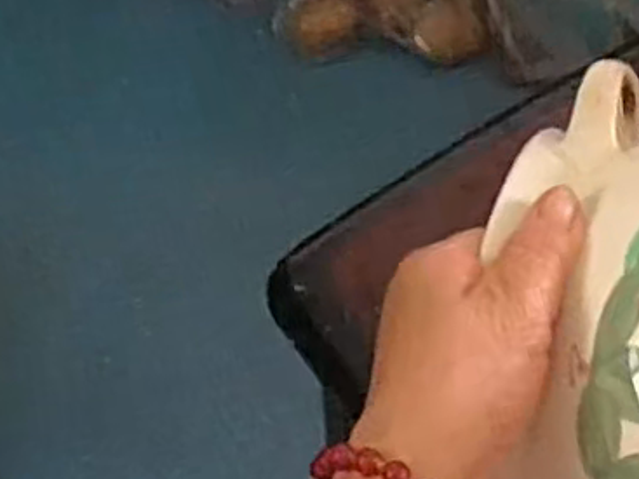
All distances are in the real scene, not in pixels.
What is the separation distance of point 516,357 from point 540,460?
54 millimetres

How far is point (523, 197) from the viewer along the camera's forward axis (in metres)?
0.344

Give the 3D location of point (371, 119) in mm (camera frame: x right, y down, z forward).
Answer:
(72, -158, 1322)

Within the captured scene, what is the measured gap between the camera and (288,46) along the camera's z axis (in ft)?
4.282

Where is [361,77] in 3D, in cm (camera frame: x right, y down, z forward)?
(5.8, -21.1, 131.0)

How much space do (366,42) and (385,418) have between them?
104.4cm

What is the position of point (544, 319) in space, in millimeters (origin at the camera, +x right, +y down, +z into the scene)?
(71, 25, 312)

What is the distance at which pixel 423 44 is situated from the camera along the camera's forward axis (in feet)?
4.083

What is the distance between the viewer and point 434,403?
297 millimetres

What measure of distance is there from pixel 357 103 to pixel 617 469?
1.045 m

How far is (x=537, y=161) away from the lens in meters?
0.365

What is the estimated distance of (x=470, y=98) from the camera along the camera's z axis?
4.238 feet

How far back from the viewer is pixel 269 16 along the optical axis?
1.299 m

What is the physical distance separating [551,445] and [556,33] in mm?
856

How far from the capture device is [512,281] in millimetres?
317

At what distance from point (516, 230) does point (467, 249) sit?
17 mm

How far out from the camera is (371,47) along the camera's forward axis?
1.299 meters
